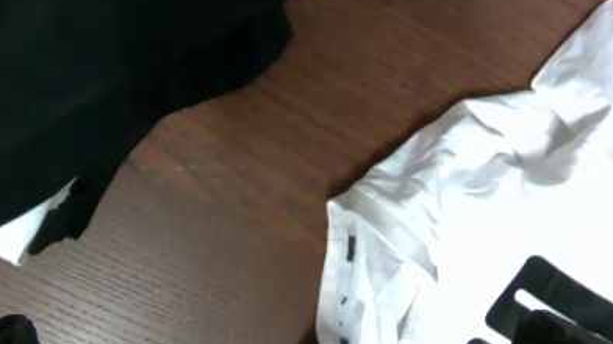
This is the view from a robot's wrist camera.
* **excess range of the spot at 466,96 relative to the spot at 169,19:** 11.0cm
* **Euclidean the spot at 169,19–the spot at 466,96:** 18.1cm
* **the spot at 379,143 depth (from camera):** 28.7cm
